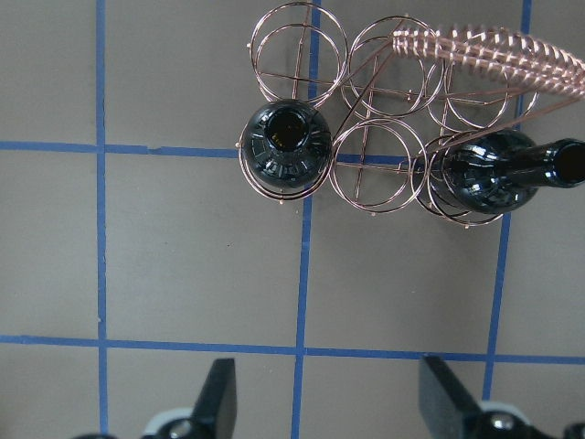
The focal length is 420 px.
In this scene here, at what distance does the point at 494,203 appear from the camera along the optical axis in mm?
332

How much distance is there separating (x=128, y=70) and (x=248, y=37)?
14.1 cm

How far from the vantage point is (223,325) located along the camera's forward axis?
52.0cm

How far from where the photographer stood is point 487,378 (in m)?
0.529

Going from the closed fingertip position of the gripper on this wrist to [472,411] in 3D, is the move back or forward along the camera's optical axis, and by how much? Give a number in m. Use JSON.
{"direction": "back", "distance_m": 0.046}

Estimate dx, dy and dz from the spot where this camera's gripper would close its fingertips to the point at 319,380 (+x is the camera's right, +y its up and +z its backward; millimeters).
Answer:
(16, -145, -370)

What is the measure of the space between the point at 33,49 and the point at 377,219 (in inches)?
17.36

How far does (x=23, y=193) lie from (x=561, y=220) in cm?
64.1

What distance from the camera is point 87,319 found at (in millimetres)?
519

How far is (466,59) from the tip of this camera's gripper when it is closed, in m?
0.137

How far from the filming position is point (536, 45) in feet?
0.553

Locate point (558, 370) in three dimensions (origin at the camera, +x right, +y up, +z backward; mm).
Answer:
(327, -194, -528)

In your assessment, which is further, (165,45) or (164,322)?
(164,322)

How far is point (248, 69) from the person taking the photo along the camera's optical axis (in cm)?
48.1

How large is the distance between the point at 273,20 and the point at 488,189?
0.996 ft

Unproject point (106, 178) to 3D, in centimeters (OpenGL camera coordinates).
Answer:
(-22.5, 4.5, -49.6)

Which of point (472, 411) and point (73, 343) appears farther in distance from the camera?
point (73, 343)

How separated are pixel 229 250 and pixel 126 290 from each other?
0.136 m

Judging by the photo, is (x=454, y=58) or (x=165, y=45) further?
(x=165, y=45)

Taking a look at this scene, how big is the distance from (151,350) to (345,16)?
0.460 m

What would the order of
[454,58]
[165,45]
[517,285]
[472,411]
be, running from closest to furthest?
[472,411]
[454,58]
[165,45]
[517,285]

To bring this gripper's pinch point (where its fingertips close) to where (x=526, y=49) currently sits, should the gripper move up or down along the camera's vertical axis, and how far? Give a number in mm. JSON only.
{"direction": "up", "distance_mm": 127}

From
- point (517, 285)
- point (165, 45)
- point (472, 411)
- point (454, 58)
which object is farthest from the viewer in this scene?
point (517, 285)

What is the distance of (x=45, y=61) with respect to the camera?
0.478 m

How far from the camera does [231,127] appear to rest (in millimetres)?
489

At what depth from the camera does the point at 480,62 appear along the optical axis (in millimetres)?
172

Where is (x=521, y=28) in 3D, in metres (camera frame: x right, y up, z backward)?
(0.253, 0.213, -0.476)
